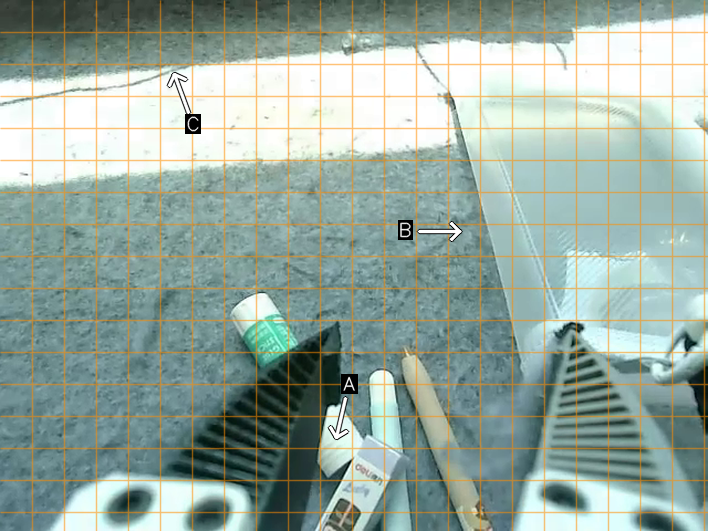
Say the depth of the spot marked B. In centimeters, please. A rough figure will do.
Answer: Looks like 27 centimeters.
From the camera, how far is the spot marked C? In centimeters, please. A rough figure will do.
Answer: That's 31 centimeters.
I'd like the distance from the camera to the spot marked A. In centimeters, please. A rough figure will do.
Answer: Looks like 20 centimeters.
